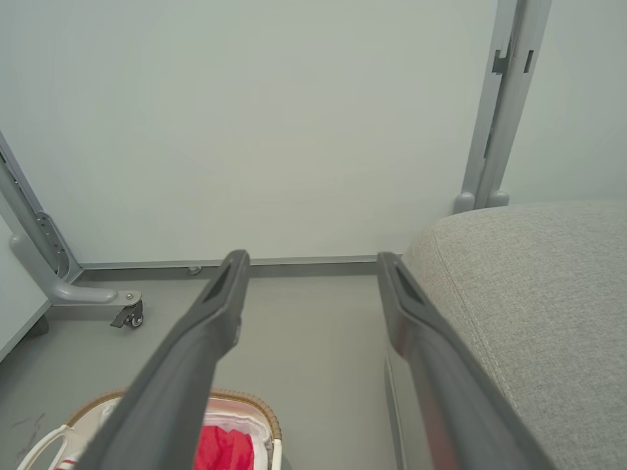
Input: how far away is the point at (264, 360) from the camera in this shot
I need it in m. Roughly is fine. Answer in JSON.
Output: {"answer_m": 0.64}
Input: How far back from the lens is the point at (208, 190)? I need it in m. Roughly is fine. Answer in JSON.
Output: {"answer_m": 0.69}
Input: How far back from the lens is the point at (268, 148)? I need it in m. Roughly is fine. Answer in JSON.
Output: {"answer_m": 0.64}
